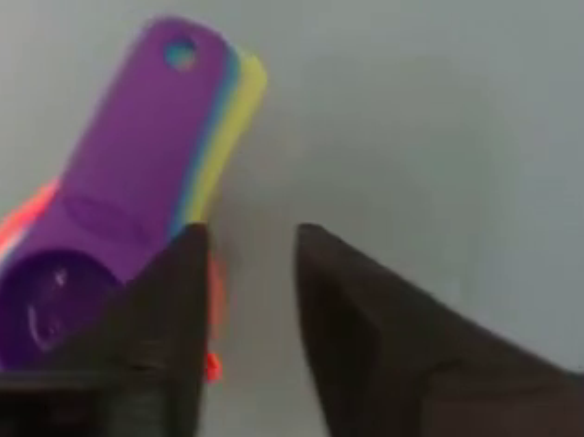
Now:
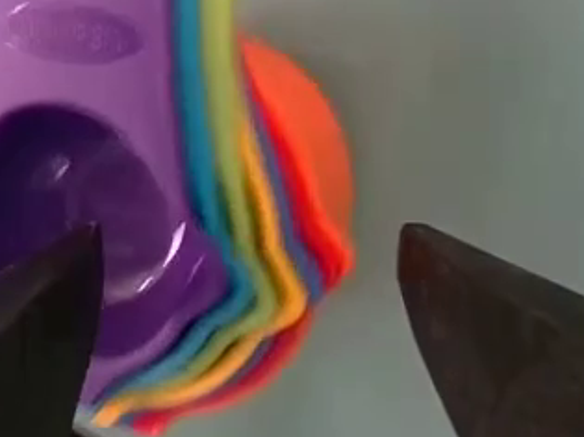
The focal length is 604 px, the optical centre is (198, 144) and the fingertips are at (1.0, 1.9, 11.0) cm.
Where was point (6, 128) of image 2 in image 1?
[40, 258]
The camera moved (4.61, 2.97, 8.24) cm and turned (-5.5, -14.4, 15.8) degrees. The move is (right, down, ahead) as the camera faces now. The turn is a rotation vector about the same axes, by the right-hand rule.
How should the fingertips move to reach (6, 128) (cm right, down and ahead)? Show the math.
Same point in image 1: (40, 258)
Lens distortion: small
Corrected for the turn = (40, 258) rotated by (5.5, 14.4, -15.8) degrees = (222, 214)
Parallax in x = 222 - 6 = 216 px
Pixels from centre = 222 - 198 = 24 px
Depth = (focal length * move right - pixels from centre * move ahead) / parallax = (604 * 4.61 - 24 * 8.24) / 216 = (2784.44 - 197.76) / 216 = 2586.68 / 216 = 12.0 cm
Right of the camera = (x - centre x) * depth / focal length = (6 - 198) * 12.0 / 604 = -3.8 cm
Down from the camera = (y - centre y) * depth / focal length = (128 - 144) * 12.0 / 604 = -0.3 cm
Offset = (right, down, depth) - fingertips = (-3.8, -0.3, 12.0) - (1.0, 1.9, 11.0) = (-4.8, -2.2, 1.0) cm
If I closed now, would that point be between the fingertips? no
